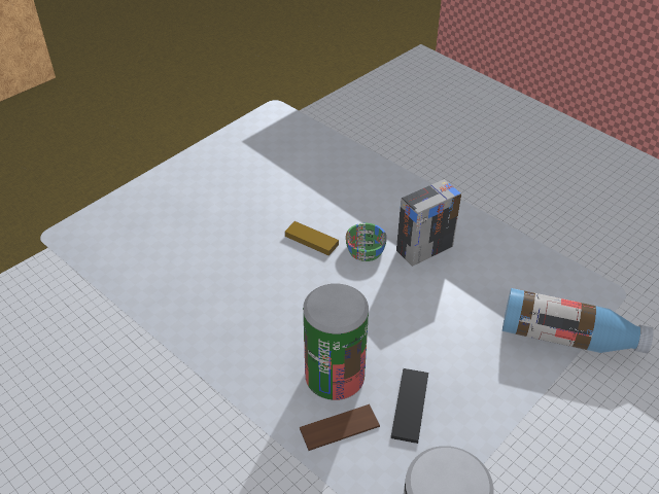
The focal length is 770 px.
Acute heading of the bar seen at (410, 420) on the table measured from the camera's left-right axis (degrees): 78
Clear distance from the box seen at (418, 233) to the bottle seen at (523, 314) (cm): 11.6
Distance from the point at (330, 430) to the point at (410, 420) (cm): 8.5
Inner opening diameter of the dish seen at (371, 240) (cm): 4.8
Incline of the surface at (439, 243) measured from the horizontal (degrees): 90
